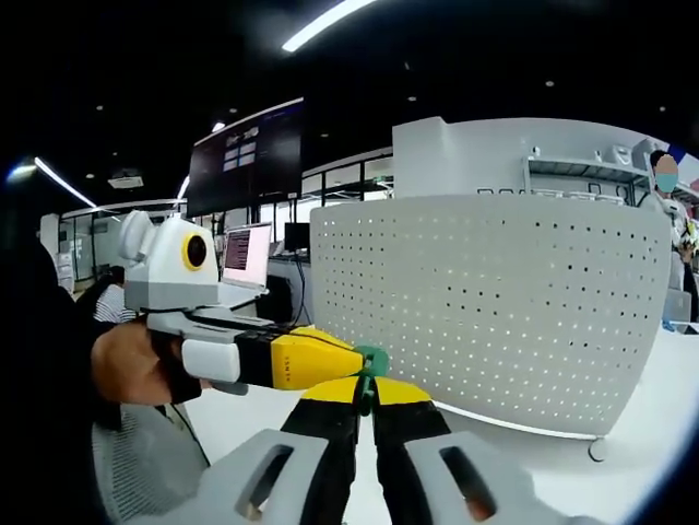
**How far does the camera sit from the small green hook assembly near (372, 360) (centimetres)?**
12.5

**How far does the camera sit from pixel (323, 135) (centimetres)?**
318.7

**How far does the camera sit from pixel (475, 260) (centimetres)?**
30.0

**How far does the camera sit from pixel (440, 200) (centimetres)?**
32.3

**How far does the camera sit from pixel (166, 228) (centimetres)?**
11.0

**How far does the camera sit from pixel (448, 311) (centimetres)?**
33.8

